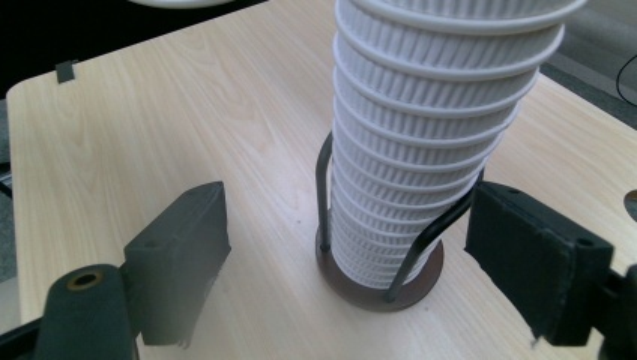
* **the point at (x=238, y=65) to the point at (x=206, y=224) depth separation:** 14 in
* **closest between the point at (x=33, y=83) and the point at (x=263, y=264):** the point at (x=263, y=264)
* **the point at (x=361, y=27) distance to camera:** 4 in
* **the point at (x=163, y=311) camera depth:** 3 in
